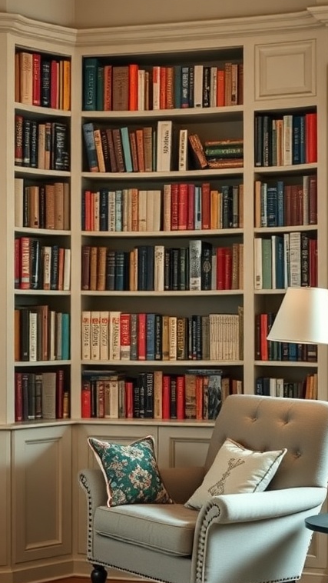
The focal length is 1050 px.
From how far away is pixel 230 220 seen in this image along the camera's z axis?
5.45 m

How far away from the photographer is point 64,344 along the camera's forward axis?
5590 mm

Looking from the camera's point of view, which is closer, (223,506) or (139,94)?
(223,506)

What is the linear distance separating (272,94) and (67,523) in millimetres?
2438

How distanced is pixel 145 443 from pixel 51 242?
52.2 inches

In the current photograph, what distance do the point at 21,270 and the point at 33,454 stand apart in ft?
3.09

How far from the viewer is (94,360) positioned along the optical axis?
5573mm

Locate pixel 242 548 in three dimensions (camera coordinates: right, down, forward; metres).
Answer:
(0.32, 1.06, 4.31)

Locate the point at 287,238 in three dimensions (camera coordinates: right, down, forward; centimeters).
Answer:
(62, -27, 529)

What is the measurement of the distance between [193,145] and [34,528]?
2.14 metres

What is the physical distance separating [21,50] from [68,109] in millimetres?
385

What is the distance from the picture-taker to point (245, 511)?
419cm

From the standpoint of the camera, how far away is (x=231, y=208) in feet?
17.9

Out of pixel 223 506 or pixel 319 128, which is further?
pixel 319 128

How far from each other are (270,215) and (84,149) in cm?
108

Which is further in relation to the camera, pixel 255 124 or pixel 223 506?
pixel 255 124

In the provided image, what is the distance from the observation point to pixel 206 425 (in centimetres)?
530

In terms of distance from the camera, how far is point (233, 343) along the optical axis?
17.8 ft

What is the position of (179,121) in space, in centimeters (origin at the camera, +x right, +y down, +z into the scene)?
(8, -93, 574)

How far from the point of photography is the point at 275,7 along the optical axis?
5.34m

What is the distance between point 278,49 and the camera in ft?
17.4
